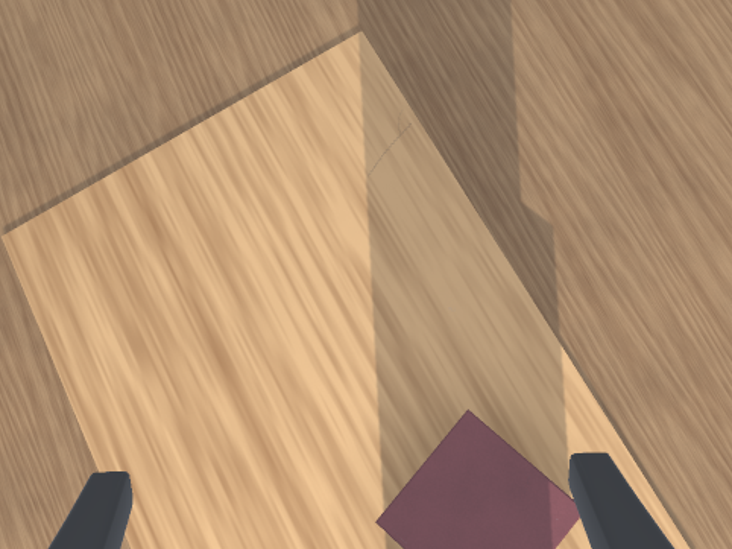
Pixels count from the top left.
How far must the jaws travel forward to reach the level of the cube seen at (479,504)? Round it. 0.14 m.
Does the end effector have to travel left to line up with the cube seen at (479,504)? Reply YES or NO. NO.
